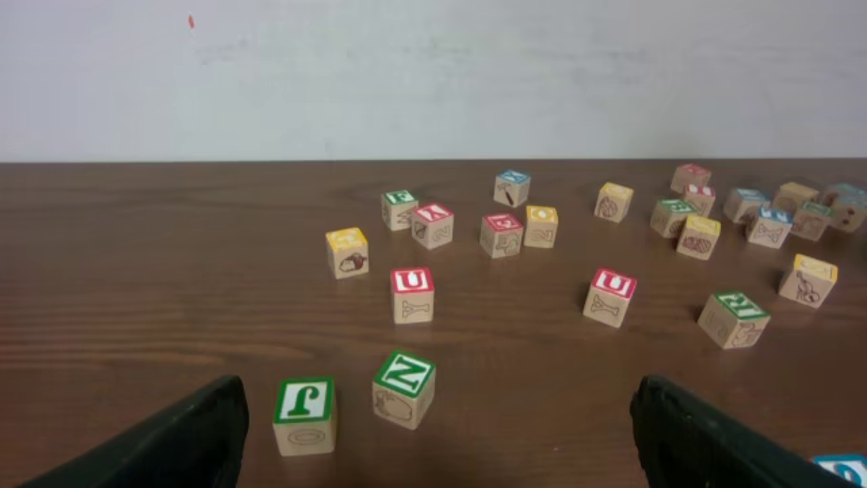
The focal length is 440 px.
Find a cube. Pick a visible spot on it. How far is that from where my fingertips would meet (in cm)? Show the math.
Where the fingertips would meet: at (432, 400), depth ≈ 9.5 cm
Cube: at (733, 320), depth ≈ 31.7 cm
Ahead = object depth - fingertip depth = 31.7 - 9.5 = 22.2 cm
Right of the fingertips ≈ 21.7 cm
Down from the fingertips ≈ 2.1 cm
Total distance = sqrt(ahead^2 + right^2 + down^2) = sqrt(22.2^2 + 21.7^2 + 2.1^2) = 31.1 cm
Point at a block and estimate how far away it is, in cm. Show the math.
Location: (404, 380)
Opposite edges: (390, 419), (418, 356)
Span in pixels = sqrt((418 - 390)^2 + (419 - 356)^2) = 69 px
Physical span ≈ 4.1 cm
Depth = focal length * physical span / span in pixels = 440 * 4.1 / 69 = 26.1 cm
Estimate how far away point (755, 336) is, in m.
0.327
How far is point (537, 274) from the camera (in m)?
0.400
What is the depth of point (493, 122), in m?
0.598
